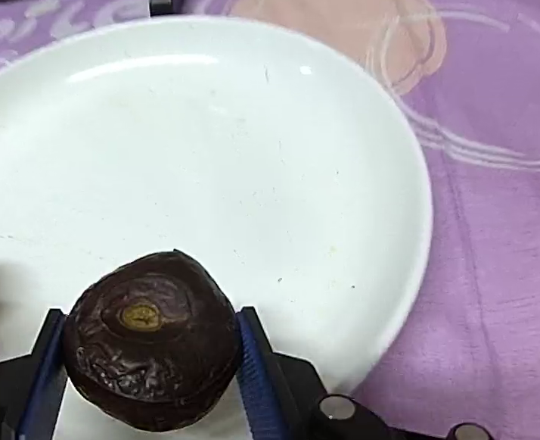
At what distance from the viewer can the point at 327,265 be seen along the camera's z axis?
0.575ft

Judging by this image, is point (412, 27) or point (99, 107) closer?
point (99, 107)

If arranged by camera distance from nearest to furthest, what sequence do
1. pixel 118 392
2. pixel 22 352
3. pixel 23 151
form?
pixel 118 392
pixel 22 352
pixel 23 151

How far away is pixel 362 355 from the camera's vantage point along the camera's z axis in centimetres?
12.6

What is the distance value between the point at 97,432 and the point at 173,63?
19.4 centimetres

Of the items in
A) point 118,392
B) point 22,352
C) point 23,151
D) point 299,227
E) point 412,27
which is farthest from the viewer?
point 412,27

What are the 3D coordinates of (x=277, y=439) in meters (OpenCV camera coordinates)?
(0.003, 0.038, 0.076)

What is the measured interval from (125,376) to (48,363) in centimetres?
1.7

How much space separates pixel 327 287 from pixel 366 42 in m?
0.166

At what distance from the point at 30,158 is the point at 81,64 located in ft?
0.216

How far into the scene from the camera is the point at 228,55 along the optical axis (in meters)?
0.242

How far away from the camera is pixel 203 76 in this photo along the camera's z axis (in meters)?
0.243

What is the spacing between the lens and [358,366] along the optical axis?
0.403 ft

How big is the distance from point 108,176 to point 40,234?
0.043m

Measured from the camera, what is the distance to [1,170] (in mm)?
215

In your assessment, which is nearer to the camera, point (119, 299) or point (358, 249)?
point (119, 299)

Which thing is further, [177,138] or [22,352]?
[177,138]

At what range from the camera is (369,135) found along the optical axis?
19.5 cm

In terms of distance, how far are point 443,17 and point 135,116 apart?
0.695ft

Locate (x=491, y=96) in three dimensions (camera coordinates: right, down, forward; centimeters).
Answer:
(12.7, -6.5, 23.2)

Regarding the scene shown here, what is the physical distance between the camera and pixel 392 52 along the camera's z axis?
25.8cm

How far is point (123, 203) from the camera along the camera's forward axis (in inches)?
7.88

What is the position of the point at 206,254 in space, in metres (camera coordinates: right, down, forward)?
(-0.025, 0.013, 0.183)
